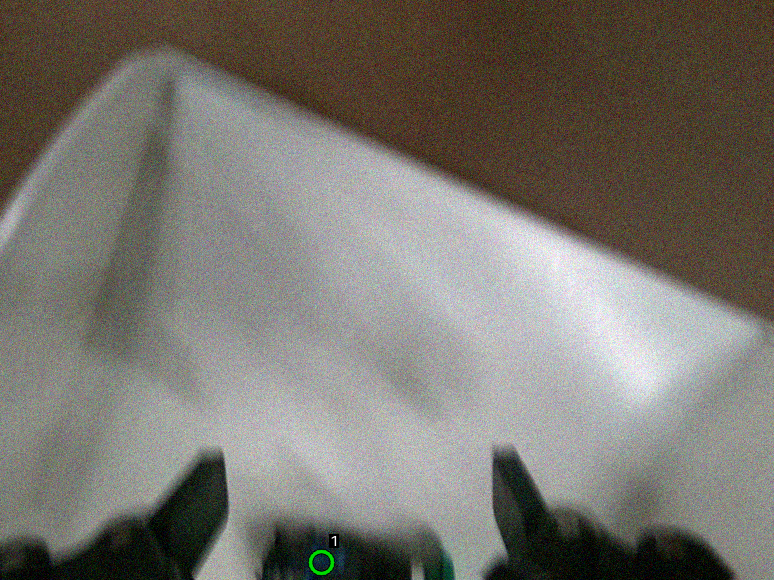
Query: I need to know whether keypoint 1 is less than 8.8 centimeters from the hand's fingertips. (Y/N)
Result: Y
